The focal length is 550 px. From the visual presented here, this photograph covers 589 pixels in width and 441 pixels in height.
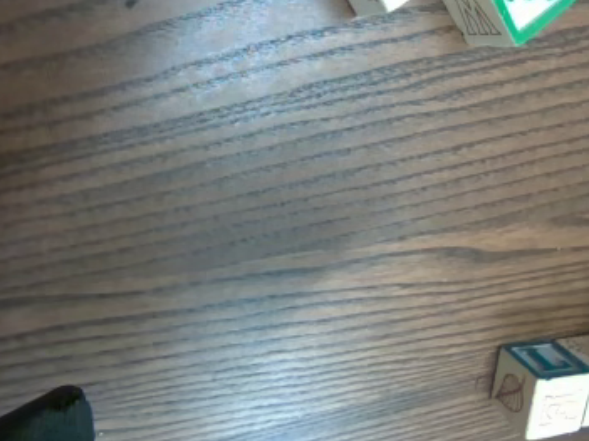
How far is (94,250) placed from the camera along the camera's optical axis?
18.7 cm

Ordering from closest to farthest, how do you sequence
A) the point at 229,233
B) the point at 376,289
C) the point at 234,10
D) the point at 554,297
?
the point at 234,10 < the point at 229,233 < the point at 376,289 < the point at 554,297

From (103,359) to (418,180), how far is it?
13.1 cm

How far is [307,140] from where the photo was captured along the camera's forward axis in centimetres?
19.2

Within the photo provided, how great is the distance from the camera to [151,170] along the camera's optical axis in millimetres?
184

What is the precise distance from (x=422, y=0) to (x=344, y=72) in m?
0.04

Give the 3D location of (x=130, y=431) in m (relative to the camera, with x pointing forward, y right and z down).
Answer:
(0.210, -0.060, 0.078)

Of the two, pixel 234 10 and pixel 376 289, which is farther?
pixel 376 289

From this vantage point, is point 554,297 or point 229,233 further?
point 554,297

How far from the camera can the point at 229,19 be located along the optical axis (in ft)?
0.58

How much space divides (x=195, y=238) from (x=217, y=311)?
2.9cm

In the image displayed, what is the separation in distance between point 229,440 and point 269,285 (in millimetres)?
67

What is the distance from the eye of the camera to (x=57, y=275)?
0.19 metres

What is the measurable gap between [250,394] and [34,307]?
83 millimetres

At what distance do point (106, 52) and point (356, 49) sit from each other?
7.9 centimetres

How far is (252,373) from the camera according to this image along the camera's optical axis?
0.21m

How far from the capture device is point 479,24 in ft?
0.58

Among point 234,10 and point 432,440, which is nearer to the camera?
point 234,10

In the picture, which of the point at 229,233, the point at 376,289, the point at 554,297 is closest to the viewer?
the point at 229,233

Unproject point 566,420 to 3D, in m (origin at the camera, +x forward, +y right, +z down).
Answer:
(0.224, 0.119, 0.088)

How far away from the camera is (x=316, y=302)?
0.21m

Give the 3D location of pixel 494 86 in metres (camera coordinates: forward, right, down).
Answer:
(0.203, 0.077, -0.052)

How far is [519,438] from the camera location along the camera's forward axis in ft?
0.86
